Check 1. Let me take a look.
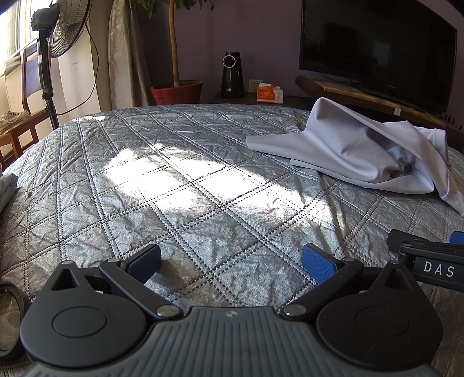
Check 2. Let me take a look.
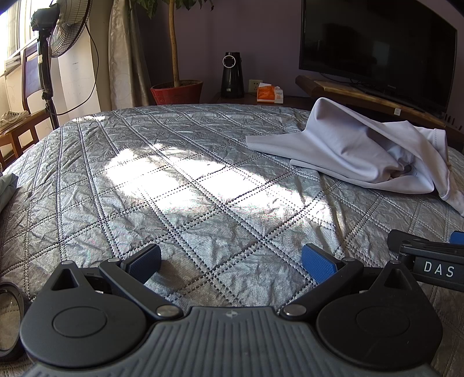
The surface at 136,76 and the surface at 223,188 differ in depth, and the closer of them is the surface at 223,188.
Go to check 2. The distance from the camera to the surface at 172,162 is 9 in.
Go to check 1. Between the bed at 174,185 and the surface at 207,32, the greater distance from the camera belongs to the surface at 207,32.
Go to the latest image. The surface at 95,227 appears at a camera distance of 6 in.
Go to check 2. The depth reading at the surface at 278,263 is 5 in.
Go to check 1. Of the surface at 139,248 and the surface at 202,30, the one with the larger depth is the surface at 202,30.
